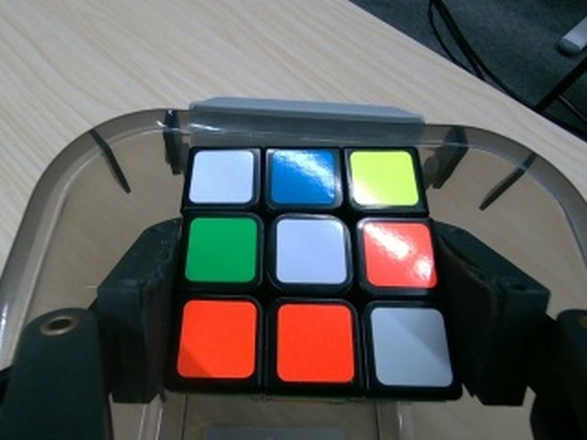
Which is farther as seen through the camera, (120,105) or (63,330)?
(120,105)

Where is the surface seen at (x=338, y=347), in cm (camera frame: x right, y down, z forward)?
(0.9, 2.5, 8.0)

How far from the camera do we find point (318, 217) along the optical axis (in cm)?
9.3

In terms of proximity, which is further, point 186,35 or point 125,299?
point 186,35

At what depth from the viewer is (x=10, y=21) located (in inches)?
12.04

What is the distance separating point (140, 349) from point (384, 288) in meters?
0.050

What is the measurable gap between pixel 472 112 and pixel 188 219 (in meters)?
0.290

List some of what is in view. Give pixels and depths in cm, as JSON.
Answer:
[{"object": "puzzle cube", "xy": [312, 266], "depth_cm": 8.8}]

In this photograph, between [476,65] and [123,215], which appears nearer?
[123,215]

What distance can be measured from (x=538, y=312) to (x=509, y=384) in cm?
1.4

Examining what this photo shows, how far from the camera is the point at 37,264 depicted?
98 millimetres

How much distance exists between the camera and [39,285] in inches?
3.83

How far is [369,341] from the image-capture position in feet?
0.266

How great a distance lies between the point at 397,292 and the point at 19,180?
25.9 centimetres

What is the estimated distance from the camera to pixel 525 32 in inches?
54.62

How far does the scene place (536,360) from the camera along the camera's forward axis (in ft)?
0.230

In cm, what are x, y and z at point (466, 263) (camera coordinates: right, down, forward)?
(3.4, 0.8, 8.0)

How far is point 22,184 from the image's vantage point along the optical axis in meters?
0.245
